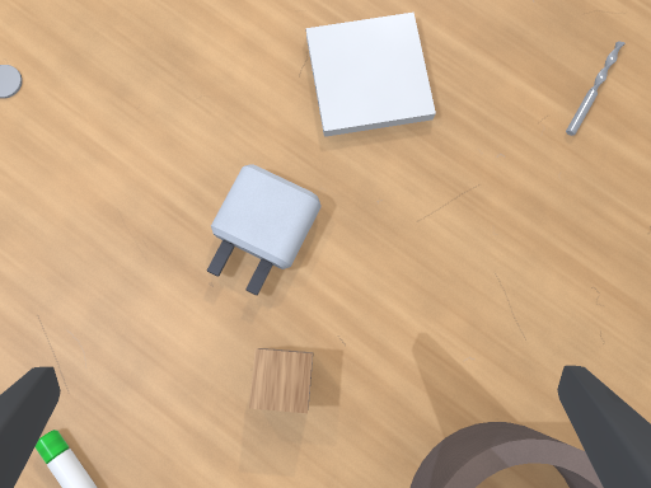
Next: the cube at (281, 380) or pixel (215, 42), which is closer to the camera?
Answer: the cube at (281, 380)
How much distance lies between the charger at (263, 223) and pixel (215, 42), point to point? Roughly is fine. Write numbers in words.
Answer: twelve centimetres
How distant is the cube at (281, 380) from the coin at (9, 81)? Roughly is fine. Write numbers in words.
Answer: twenty-two centimetres
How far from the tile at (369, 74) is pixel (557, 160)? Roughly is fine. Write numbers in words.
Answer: eleven centimetres
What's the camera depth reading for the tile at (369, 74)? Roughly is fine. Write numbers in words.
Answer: twenty-nine centimetres
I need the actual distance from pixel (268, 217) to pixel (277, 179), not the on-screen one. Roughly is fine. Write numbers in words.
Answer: two centimetres
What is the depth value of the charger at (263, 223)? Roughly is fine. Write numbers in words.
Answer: twenty-seven centimetres
